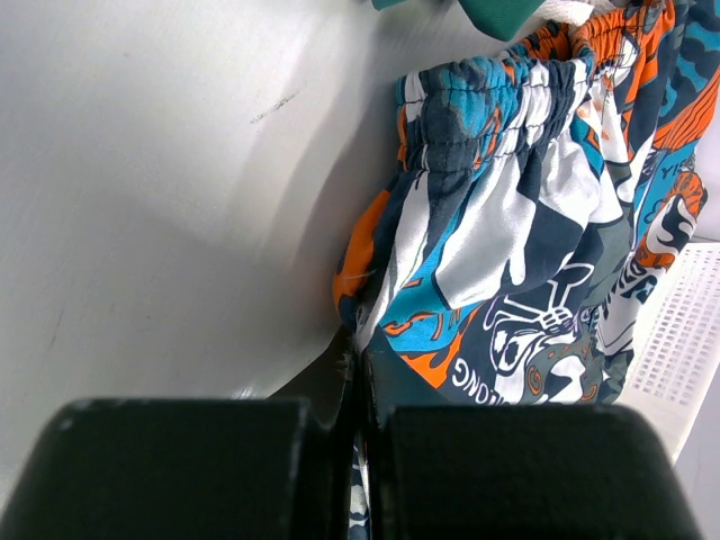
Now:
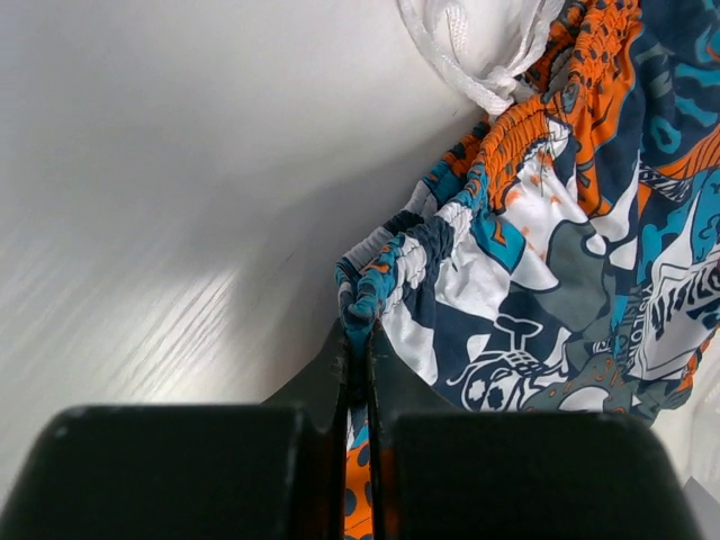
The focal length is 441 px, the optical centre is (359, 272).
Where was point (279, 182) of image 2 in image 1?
out of view
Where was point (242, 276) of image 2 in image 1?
out of view
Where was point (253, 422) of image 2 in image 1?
on the gripper
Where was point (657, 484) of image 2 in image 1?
on the gripper
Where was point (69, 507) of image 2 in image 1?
on the gripper
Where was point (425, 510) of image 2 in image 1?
on the gripper
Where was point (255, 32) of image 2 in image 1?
out of view
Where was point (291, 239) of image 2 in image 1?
out of view
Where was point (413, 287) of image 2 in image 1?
moved
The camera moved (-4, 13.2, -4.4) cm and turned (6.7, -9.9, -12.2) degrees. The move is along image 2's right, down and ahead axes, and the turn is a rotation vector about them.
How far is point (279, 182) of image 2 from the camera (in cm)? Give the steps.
Same point in image 1: out of view, so can't triangulate
Depth by eye ≈ 16.5 cm
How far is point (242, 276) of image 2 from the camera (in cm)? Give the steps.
Same point in image 1: out of view, so can't triangulate
Depth by eye ≈ 17.0 cm
